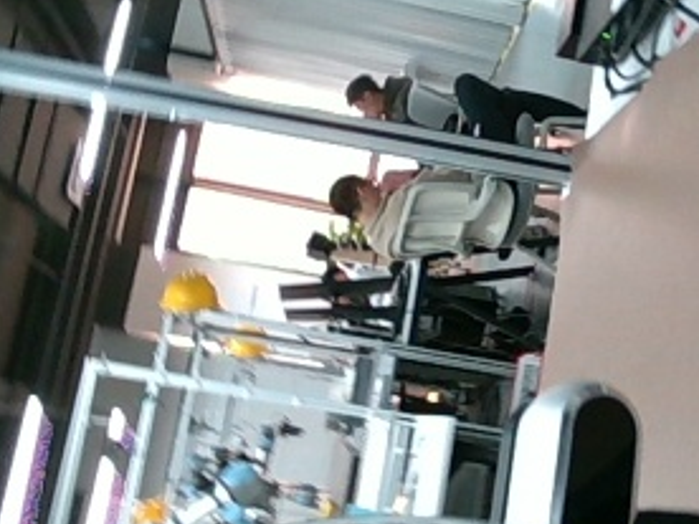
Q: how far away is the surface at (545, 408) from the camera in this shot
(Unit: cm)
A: 27.6 centimeters
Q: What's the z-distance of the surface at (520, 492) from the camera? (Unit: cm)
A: 27.3 centimeters
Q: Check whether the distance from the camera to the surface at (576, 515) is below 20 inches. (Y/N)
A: Y
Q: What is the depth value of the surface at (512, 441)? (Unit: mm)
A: 296 millimeters
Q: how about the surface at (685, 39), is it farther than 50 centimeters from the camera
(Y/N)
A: Y
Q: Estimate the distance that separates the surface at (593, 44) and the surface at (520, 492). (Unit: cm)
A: 101.7 centimeters
